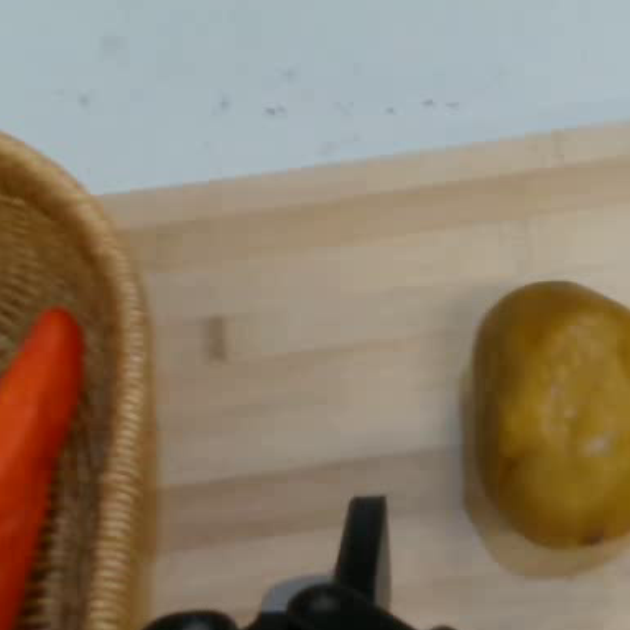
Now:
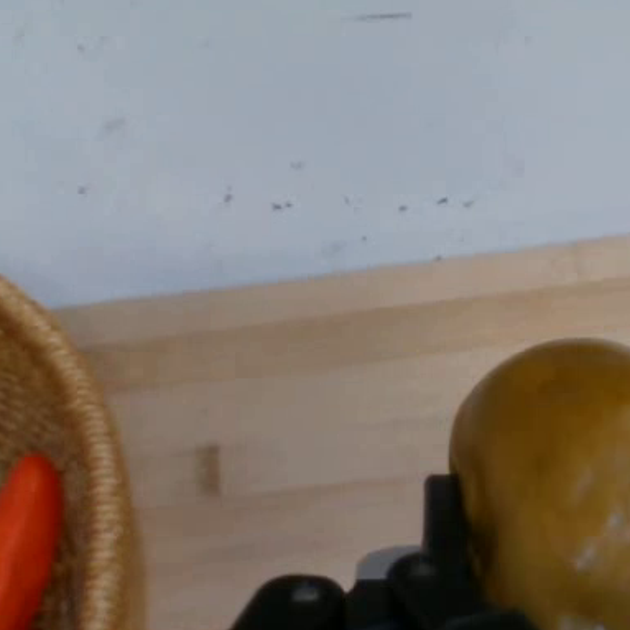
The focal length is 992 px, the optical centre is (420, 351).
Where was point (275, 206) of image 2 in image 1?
[268, 110]
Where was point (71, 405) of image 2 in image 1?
[96, 252]
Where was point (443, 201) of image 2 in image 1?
[429, 103]
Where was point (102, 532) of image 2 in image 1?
[130, 354]
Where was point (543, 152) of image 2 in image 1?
[521, 56]
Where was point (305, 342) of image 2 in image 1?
[302, 225]
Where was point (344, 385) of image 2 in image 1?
[341, 261]
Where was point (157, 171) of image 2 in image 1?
[152, 82]
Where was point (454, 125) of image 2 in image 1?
[436, 34]
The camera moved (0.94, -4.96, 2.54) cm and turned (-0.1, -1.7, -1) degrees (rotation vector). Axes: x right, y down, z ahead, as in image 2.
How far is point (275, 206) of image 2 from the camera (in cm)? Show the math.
Match in image 1: (268, 110)
Lens distortion: small
Corrected for the turn = (268, 110) rotated by (0.1, 1.7, 1) degrees = (302, 107)
Disparity in y = 107 - 206 = -99 px
Pixels from centre = 107 - 351 = -244 px
Depth = (focal length * move down - pixels from centre * move ahead) / disparity = (992 * (-4.96) - (-244) * 2.54) / (-99) = (-4920.32 - (-619.76)) / (-99) = -4300.56 / (-99) = 43.4 cm
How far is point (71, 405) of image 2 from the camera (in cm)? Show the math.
Match in image 1: (96, 252)
Lens distortion: small
Corrected for the turn = (96, 252) rotated by (0.1, 1.7, 1) degrees = (130, 246)
Disparity in y = 246 - 405 = -159 px
Pixels from centre = 246 - 351 = -105 px
Depth = (focal length * move down - pixels from centre * move ahead) / disparity = (992 * (-4.96) - (-105) * 2.54) / (-159) = (-4920.32 - (-266.7)) / (-159) = -4653.62 / (-159) = 29.3 cm
